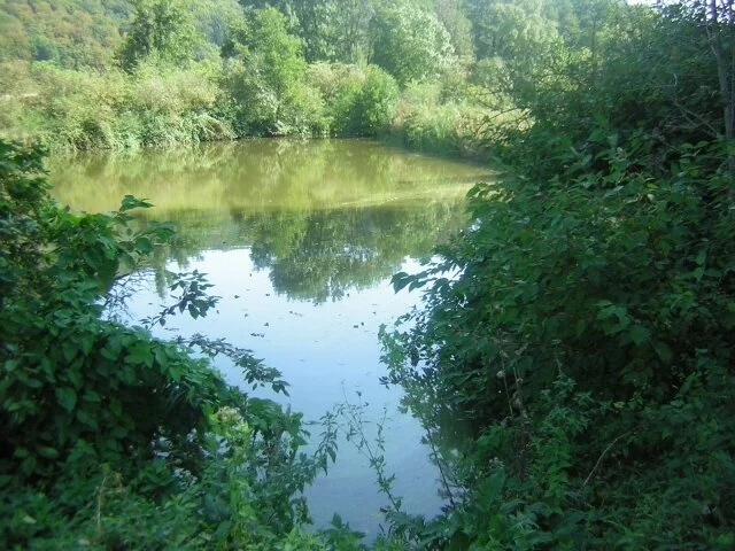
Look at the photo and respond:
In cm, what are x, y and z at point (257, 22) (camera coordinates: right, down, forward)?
(-596, -1377, 3769)

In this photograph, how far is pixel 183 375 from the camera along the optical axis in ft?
9.85

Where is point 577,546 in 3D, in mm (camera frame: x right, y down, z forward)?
(800, 1037, 2646)

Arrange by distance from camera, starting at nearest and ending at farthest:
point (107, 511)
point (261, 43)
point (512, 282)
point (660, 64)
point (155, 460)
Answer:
point (107, 511)
point (155, 460)
point (512, 282)
point (660, 64)
point (261, 43)

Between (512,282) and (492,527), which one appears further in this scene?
(512,282)

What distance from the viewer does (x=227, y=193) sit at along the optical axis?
16203 mm

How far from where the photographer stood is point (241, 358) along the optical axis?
3865 mm

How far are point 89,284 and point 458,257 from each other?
277 cm

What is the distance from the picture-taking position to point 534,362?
390 centimetres

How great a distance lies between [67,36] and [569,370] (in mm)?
62316

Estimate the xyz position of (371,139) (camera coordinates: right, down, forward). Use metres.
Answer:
(0.18, -6.07, 30.91)

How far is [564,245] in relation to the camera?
10.8 ft

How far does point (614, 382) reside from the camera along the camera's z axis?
3621 millimetres

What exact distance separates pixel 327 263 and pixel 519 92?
473cm

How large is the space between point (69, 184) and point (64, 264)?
15.5 metres

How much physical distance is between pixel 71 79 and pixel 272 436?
89.6ft

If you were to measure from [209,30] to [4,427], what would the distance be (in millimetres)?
76626

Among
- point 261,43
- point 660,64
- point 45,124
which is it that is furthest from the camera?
point 261,43

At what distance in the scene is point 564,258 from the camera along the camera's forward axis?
3357mm

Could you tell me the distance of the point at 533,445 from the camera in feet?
10.5

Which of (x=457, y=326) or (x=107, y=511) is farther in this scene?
(x=457, y=326)

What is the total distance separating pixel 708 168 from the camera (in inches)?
160
